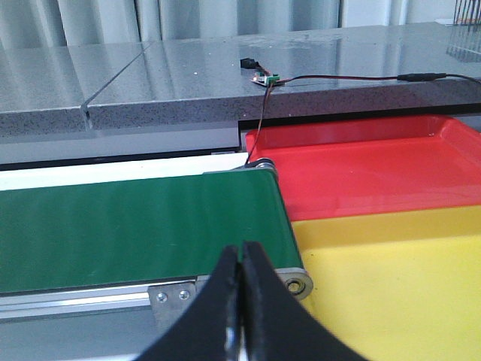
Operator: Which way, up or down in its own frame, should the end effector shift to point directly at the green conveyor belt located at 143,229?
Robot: down
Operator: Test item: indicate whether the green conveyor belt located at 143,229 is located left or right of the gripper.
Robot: left
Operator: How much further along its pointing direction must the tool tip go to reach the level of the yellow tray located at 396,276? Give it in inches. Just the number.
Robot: 7.4
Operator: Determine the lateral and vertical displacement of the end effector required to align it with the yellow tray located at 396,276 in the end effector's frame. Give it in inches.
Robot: right by 5.5, down by 5.4
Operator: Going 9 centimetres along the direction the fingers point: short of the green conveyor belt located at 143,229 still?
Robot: yes
